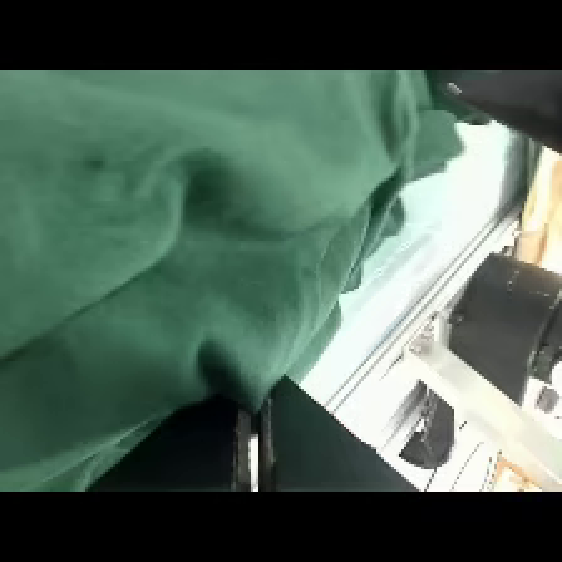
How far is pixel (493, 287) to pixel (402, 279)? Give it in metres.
0.118 meters
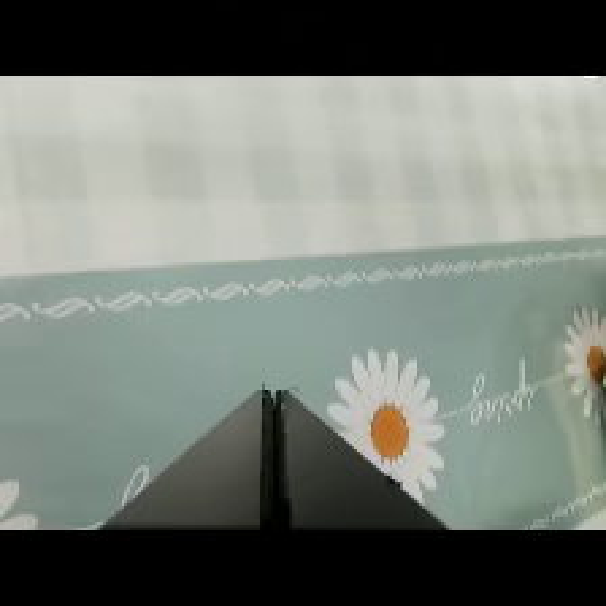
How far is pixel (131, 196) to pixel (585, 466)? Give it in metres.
0.494 meters
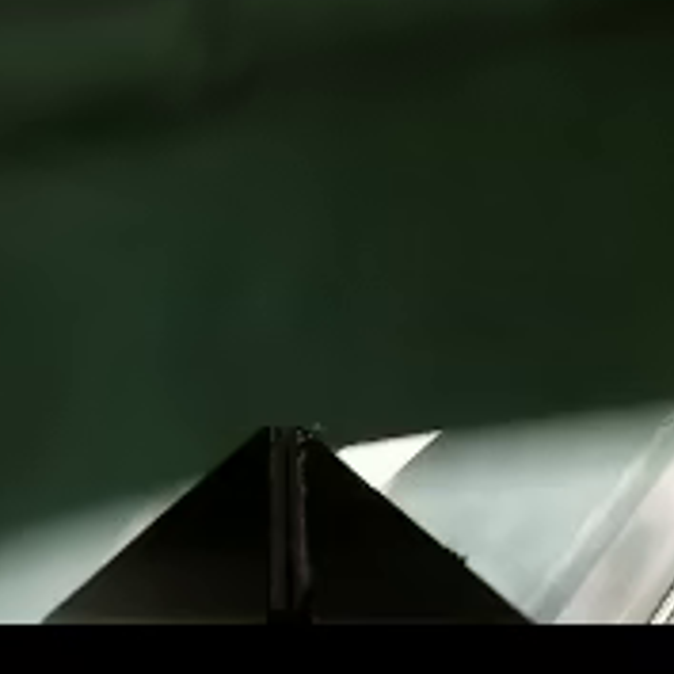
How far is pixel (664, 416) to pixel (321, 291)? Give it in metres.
0.242 meters
